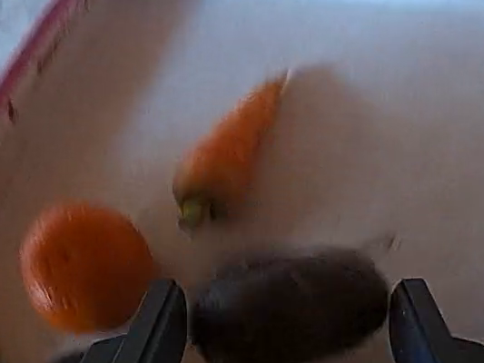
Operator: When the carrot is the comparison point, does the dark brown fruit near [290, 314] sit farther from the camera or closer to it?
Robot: Closer
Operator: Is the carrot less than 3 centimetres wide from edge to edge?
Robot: Yes
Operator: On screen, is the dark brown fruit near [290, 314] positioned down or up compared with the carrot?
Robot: Down
